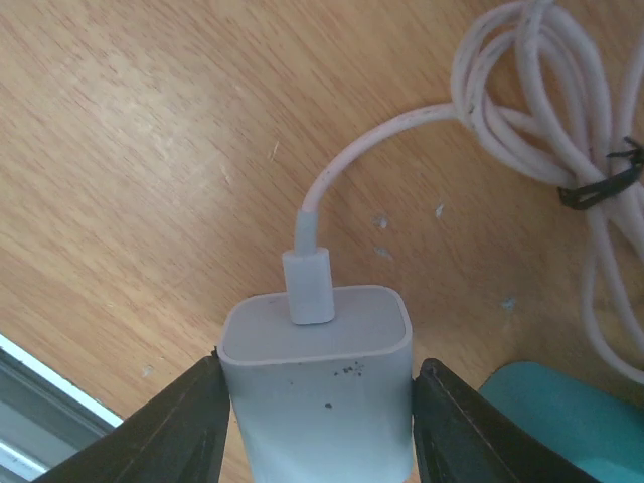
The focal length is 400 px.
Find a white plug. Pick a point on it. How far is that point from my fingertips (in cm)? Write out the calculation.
Where the fingertips would meet: pixel (321, 378), depth ≈ 9.5 cm
White plug: pixel (317, 387), depth ≈ 8.2 cm
Forward = object depth − fingertip depth = 8.2 − 9.5 = -1.3 cm
Right of the fingertips ≈ -0.1 cm
Down from the fingertips ≈ -0.3 cm
Straight-line distance = √(forward² + right² + down²) = √((-1.3)² + (-0.1)² + (-0.3)²) = 1.3 cm
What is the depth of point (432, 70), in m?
0.082
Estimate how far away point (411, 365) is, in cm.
8.5
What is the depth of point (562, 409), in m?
0.098
